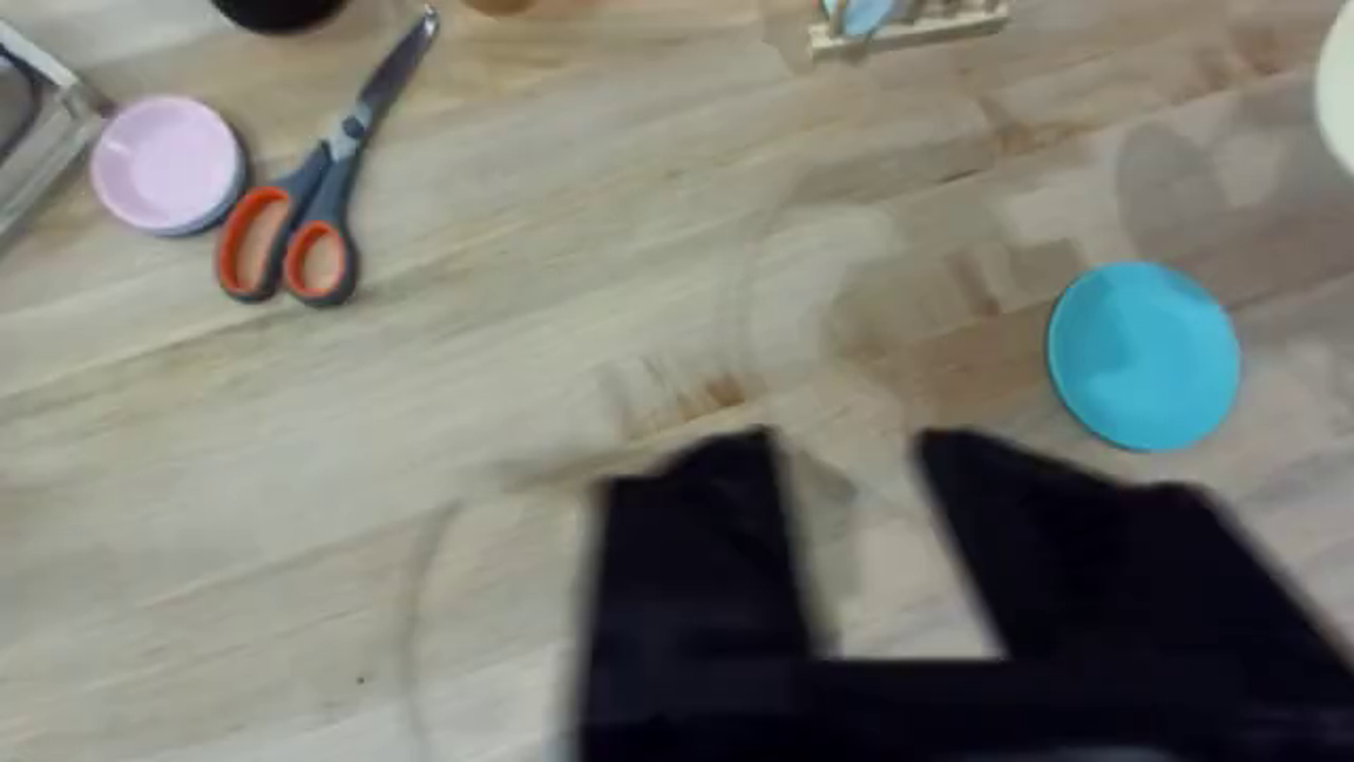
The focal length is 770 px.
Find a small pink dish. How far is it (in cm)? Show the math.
Pixel: (166, 164)
Endpoints: (107, 124), (232, 208)
Apparent size = √((232 - 107)² + (208 - 124)²) = 151 px
Real size ≈ 8.6 cm
Depth = focal length × real size / apparent size = 770 × 8.6 / 151 = 43.9 cm
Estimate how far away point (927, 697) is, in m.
0.106
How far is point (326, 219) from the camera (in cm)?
44.4
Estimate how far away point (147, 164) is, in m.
0.445
